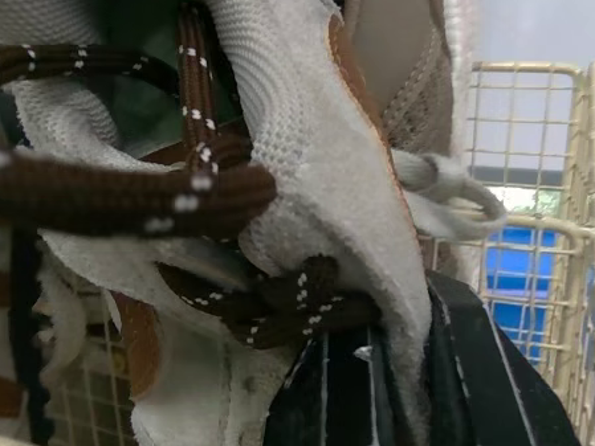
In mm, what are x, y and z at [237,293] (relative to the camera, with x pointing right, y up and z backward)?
(-8, -10, -71)

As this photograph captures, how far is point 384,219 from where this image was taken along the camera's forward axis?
69mm

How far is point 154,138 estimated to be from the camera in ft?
0.276

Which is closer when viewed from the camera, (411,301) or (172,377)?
(411,301)

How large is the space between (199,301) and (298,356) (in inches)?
0.62

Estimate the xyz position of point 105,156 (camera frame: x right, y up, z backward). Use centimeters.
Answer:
(-2.6, 0.9, -7.4)

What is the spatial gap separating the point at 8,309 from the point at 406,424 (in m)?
0.132

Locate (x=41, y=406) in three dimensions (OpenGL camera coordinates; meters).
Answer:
(-0.081, -0.059, -0.171)

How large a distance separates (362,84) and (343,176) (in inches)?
1.08

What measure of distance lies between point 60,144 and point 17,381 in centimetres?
11.9

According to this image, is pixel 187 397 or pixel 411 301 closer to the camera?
pixel 411 301

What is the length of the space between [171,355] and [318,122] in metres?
0.057

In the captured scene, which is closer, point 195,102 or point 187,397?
point 195,102

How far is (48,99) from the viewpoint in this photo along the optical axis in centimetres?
7.2

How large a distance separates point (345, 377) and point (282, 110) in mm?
33

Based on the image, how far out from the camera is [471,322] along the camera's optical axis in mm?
71

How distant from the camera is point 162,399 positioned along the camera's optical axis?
10.4cm

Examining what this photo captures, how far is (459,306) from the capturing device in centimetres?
7.5

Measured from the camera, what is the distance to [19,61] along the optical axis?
0.212 ft

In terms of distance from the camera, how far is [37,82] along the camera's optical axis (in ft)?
0.234

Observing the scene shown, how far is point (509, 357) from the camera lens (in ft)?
0.215
